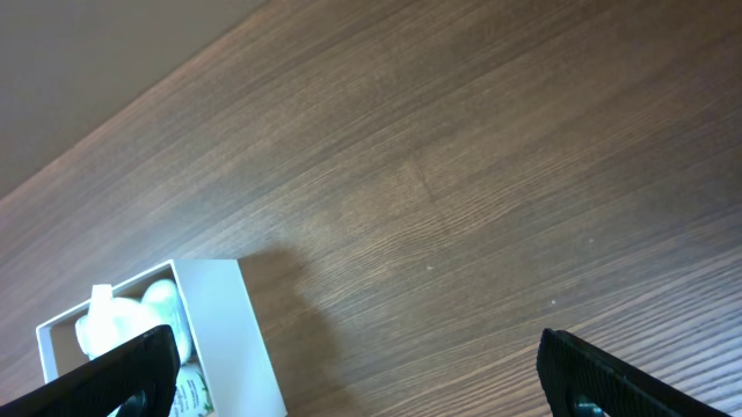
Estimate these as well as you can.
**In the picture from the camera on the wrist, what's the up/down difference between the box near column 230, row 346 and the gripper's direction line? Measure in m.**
down: 0.211

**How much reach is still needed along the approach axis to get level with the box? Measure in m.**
0.209

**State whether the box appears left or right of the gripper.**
left

